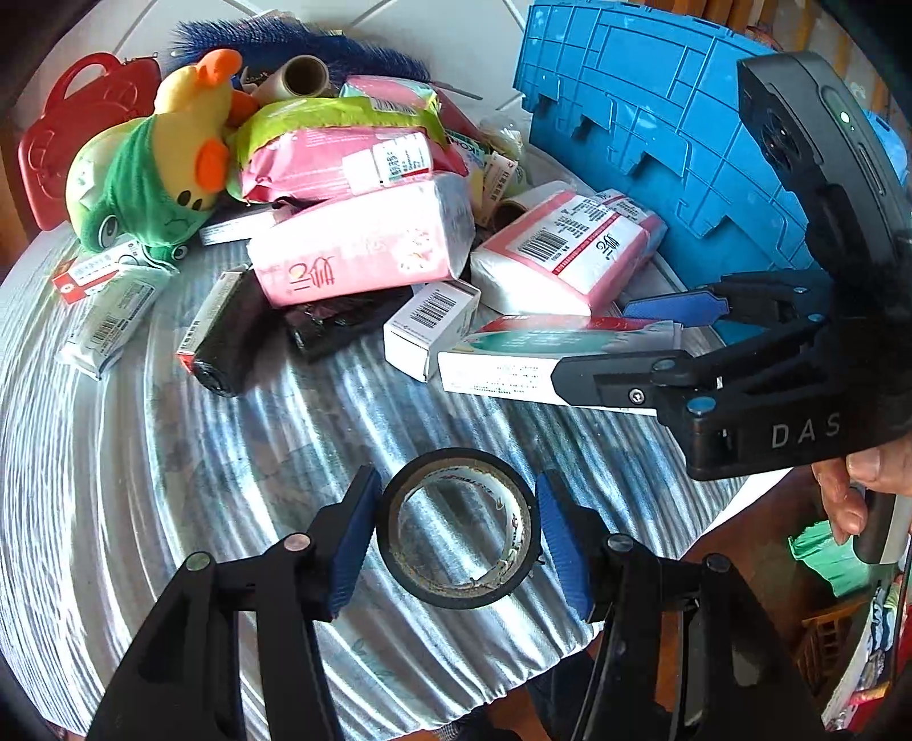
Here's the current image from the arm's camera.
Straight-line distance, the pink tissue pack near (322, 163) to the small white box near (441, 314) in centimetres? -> 12.7 centimeters
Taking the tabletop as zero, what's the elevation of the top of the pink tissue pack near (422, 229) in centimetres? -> 10.0 centimeters
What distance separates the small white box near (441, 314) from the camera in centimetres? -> 19.6 centimeters
